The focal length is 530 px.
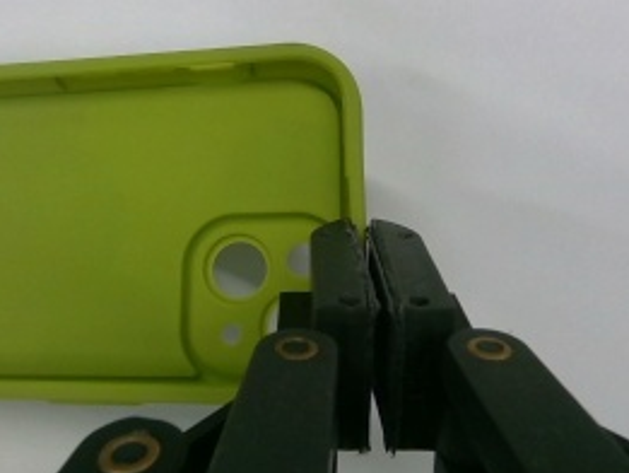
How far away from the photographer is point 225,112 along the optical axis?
0.338 ft

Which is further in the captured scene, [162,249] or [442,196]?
[442,196]

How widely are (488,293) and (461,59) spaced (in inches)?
2.93

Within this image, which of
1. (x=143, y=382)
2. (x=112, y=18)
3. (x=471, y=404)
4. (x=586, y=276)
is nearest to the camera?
(x=471, y=404)

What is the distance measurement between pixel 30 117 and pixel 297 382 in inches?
3.38

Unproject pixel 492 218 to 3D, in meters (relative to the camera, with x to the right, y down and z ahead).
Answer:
(0.052, -0.005, 0.152)

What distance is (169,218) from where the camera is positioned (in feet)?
0.328

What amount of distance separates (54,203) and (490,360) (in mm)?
86

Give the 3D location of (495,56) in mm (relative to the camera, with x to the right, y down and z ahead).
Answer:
(58, -57, 166)

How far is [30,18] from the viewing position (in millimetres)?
168

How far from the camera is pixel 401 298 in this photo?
0.244 ft

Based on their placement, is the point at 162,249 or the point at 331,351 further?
the point at 162,249

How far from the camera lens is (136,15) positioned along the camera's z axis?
0.169 meters

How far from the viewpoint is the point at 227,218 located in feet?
0.326

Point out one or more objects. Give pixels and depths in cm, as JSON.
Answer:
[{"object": "case", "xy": [46, 230], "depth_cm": 10.2}]

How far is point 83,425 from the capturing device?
0.453ft

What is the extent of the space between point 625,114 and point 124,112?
14.6 cm

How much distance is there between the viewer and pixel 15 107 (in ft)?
0.362
